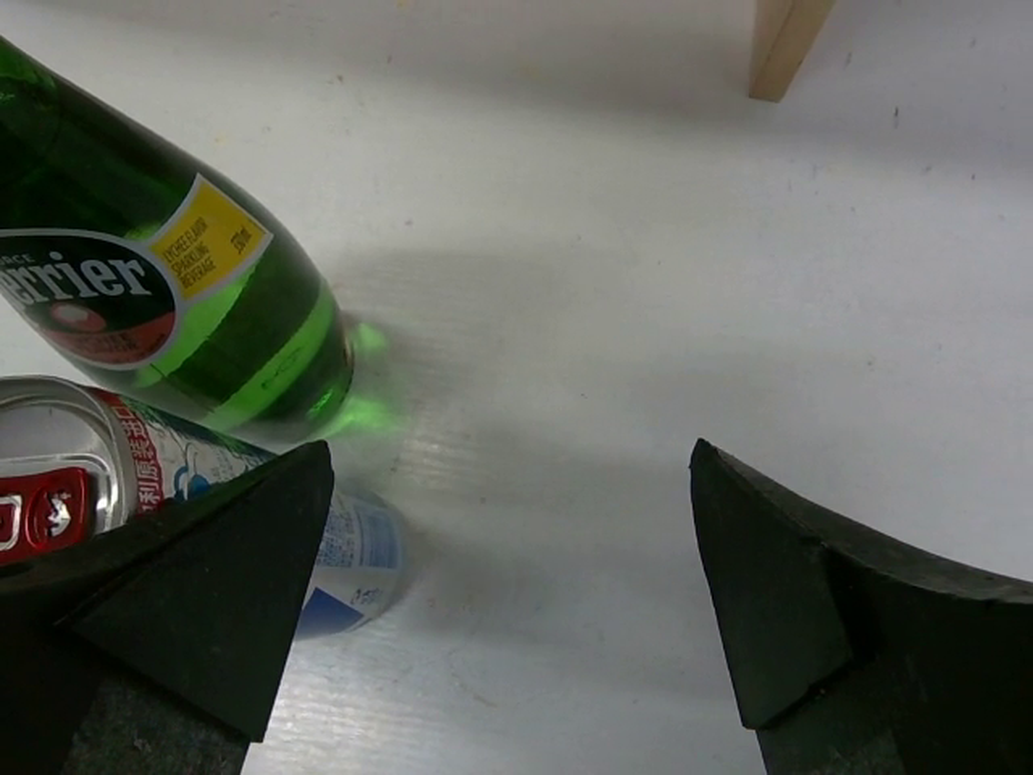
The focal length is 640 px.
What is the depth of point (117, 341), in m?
0.141
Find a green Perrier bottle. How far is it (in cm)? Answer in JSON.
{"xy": [163, 281], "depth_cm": 13.6}
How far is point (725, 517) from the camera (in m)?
0.121
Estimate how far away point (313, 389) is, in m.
0.206
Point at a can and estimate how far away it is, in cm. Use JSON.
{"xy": [94, 459], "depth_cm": 10.6}
